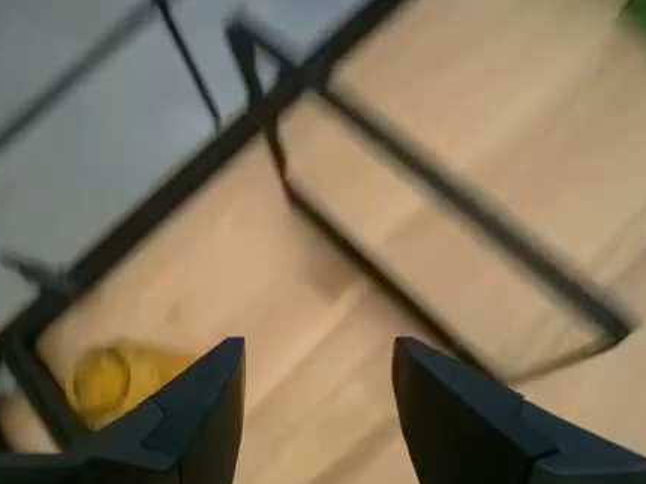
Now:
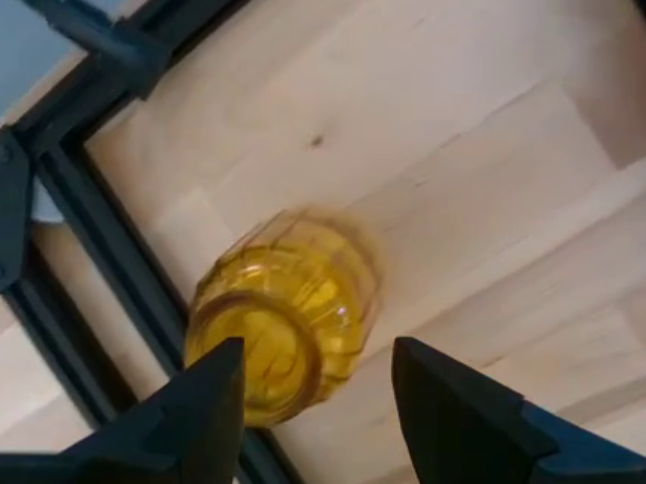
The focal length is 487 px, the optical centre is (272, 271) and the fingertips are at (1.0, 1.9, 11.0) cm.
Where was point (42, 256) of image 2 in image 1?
out of view
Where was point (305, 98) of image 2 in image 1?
[161, 296]
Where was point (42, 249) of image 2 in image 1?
out of view
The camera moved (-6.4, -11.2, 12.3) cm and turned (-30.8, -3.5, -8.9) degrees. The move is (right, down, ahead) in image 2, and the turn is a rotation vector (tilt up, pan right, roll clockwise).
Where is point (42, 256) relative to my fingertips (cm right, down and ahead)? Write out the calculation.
In image 1: out of view, so can't triangulate
Depth by eye ≈ 24.0 cm
Right of the camera = (x - centre x) * depth / focal length = (42 - 272) * 24.0 / 487 = -11.3 cm
Down from the camera = (y - centre y) * depth / focal length = (256 - 271) * 24.0 / 487 = -0.7 cm
Offset = (right, down, depth) - fingertips = (-11.3, -0.7, 24.0) - (1.0, 1.9, 11.0) = (-12.3, -2.6, 13.0) cm
If I closed now, would that point be between the fingertips? no
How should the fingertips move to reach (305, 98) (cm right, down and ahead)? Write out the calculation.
In image 1: (161, 296)
Lens distortion: small
Without the rotation = (161, 296) rotated by (30.8, 3.5, 8.9) degrees = (199, -3)
Parallax in x = 199 - 305 = -106 px
Pixels from centre = 199 - 272 = -73 px
Depth = (focal length * move right - pixels from centre * move ahead) / parallax = (487 * (-6.4) - (-73) * 12.3) / (-106) = (-3116.8 - (-897.9)) / (-106) = -2218.9 / (-106) = 20.9 cm
Right of the camera = (x - centre x) * depth / focal length = (305 - 272) * 20.9 / 487 = 1.4 cm
Down from the camera = (y - centre y) * depth / focal length = (98 - 271) * 20.9 / 487 = -7.4 cm
Offset = (right, down, depth) - fingertips = (1.4, -7.4, 20.9) - (1.0, 1.9, 11.0) = (0.4, -9.3, 9.9) cm
If I closed now, would that point be between the fingertips? no
